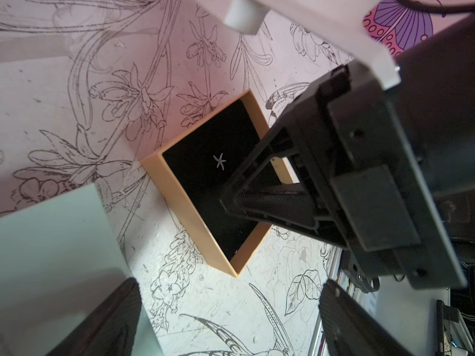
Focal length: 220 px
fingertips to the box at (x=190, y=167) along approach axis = 2.6 in.
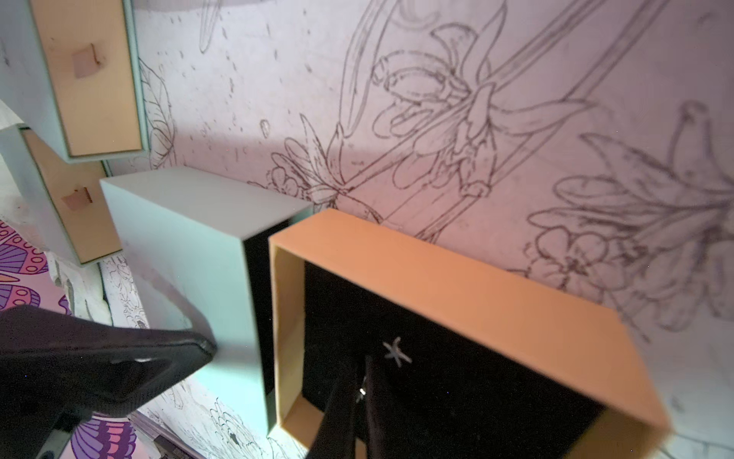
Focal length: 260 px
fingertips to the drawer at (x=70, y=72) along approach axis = 2.6 in.
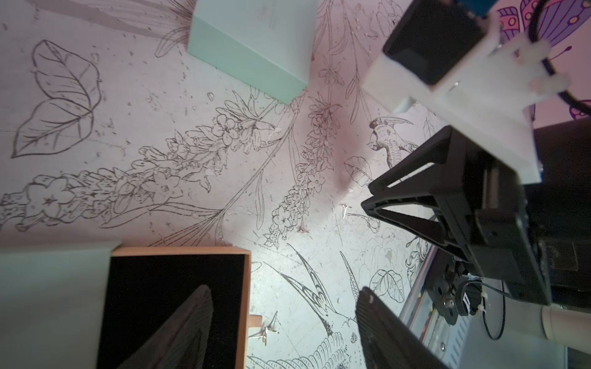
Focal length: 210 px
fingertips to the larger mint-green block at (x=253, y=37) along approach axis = 4.5 in.
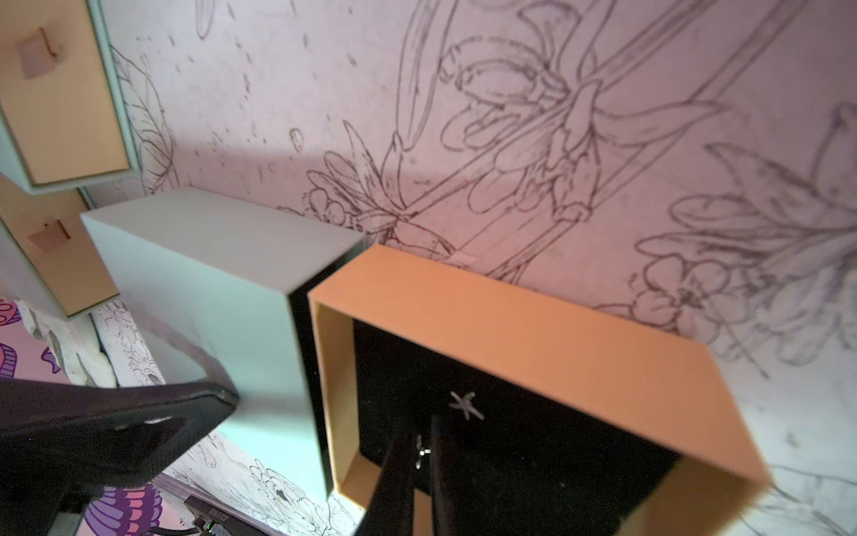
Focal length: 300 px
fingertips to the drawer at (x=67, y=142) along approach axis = 2.3 in.
